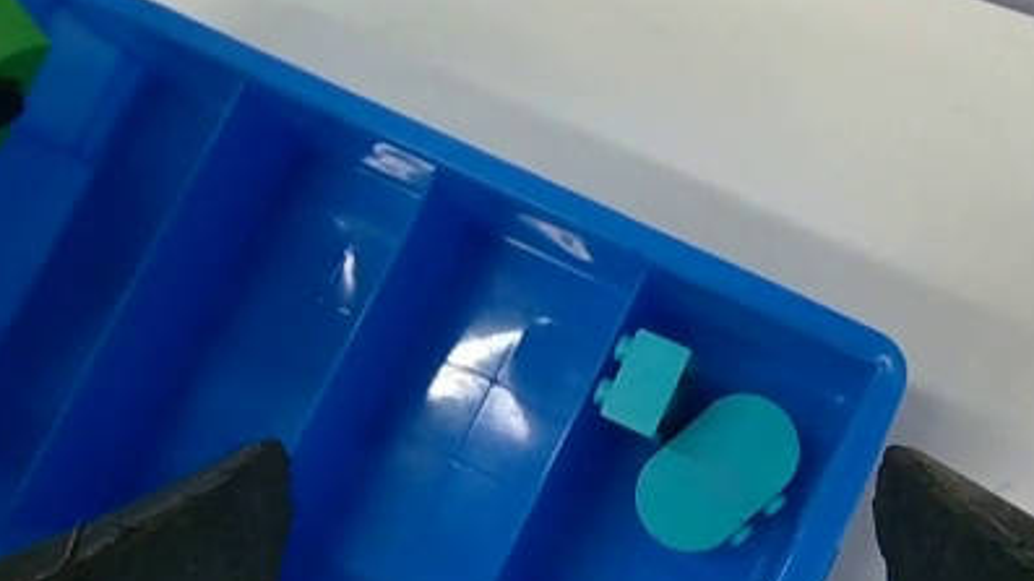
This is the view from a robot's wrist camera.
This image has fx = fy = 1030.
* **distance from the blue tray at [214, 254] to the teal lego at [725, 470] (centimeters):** 21.5
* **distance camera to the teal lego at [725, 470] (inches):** 14.1
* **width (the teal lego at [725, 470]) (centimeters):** 3.9
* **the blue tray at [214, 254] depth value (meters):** 0.401
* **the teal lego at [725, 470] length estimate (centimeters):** 6.2
